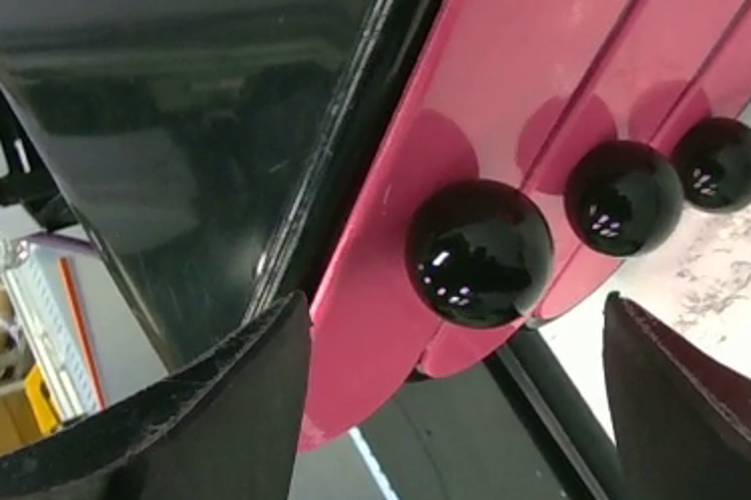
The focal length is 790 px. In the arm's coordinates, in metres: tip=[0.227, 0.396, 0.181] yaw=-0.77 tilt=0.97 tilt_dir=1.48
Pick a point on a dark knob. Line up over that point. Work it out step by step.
Dark knob: at (478, 250)
Going straight down, the gripper lands at: (467, 311)
Offset right in the picture ≈ 0.003 m
Offset up in the picture ≈ 0.013 m
Picture right, in the arm's axes = (cos(yaw), sin(yaw)) = (cos(-0.77), sin(-0.77)) = (0.718, -0.696)
Picture up, in the arm's axes = (-sin(yaw), cos(yaw)) = (0.696, 0.718)
Move = offset right · picture right + offset up · picture up = 0.003 · (0.718, -0.696) + 0.013 · (0.696, 0.718) = (0.011, 0.007) m
Target = tip + move = (0.227, 0.396) + (0.011, 0.007) = (0.238, 0.403) m
Length of the move = √(0.011² + 0.007²) = 0.013 m
Lined up before moving (within 0.02 m)? 0.013 < 0.02, so yes
